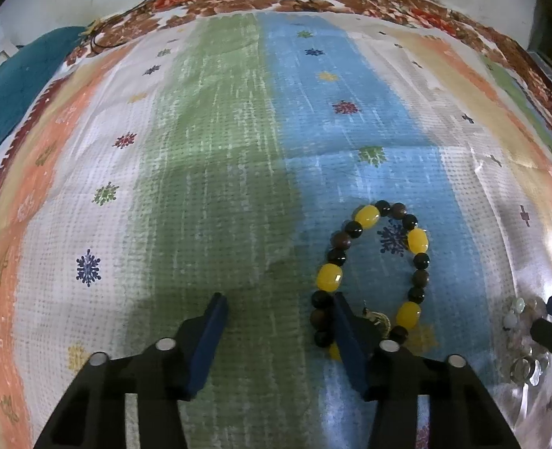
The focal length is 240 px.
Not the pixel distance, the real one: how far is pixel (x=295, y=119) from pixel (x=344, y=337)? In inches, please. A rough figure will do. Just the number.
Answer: 6
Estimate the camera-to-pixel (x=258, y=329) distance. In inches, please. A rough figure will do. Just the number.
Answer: 4
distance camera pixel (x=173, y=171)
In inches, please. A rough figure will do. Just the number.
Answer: 6
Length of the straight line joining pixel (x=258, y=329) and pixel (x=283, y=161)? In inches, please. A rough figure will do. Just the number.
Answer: 4
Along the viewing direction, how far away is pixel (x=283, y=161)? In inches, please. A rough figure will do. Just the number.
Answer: 6
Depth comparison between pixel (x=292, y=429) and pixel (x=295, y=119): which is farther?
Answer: pixel (x=295, y=119)
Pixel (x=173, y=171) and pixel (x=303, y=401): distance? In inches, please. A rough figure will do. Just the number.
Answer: 6
